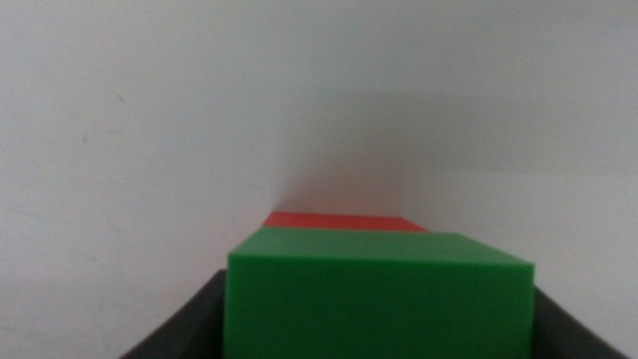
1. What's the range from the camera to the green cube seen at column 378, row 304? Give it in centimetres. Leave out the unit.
9.6
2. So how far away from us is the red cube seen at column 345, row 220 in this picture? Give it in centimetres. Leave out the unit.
19.6
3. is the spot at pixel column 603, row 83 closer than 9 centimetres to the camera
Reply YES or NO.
NO
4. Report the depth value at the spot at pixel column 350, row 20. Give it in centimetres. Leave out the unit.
20.0
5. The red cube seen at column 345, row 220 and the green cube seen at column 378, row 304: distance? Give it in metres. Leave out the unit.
0.100
